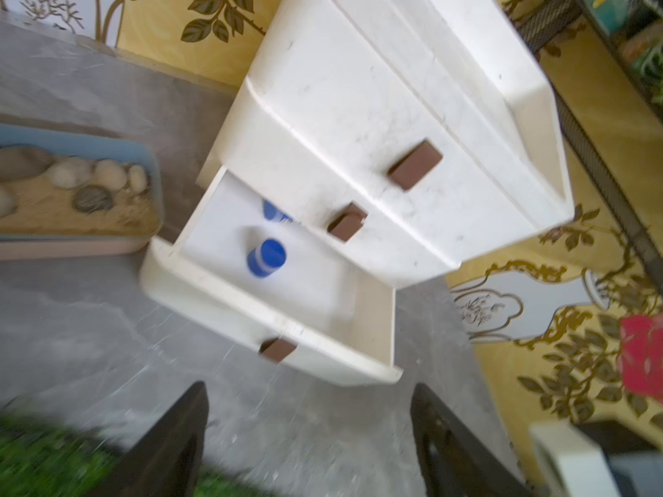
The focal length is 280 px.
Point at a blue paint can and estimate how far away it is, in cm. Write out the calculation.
Position in the image: (268, 256)
Edge pixels: (250, 270), (283, 246)
Size in pixels = sqrt((283 - 250)**2 + (270 - 246)**2) = 41 px
Physical size ~ 4.5 cm
Depth = focal length * physical size / size in pixels = 280 * 4.5 / 41 = 30.7 cm
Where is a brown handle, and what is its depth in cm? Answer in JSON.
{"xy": [423, 159], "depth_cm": 19.7}
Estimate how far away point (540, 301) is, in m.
0.526
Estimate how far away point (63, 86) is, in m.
0.277
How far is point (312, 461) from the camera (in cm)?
28.2
